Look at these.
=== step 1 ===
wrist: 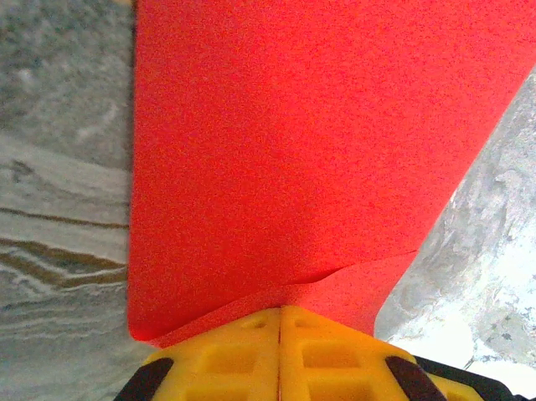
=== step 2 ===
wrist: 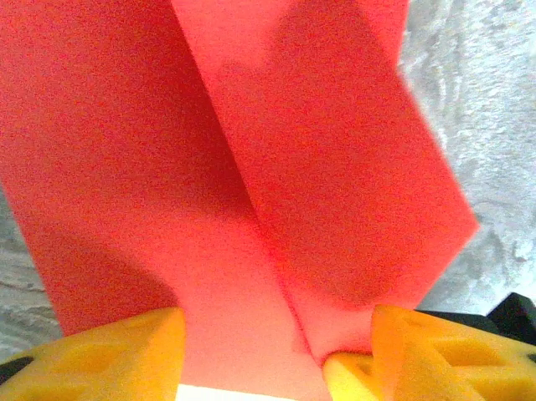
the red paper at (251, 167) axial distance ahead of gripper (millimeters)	10
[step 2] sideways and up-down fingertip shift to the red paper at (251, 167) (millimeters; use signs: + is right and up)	(-7, 43)
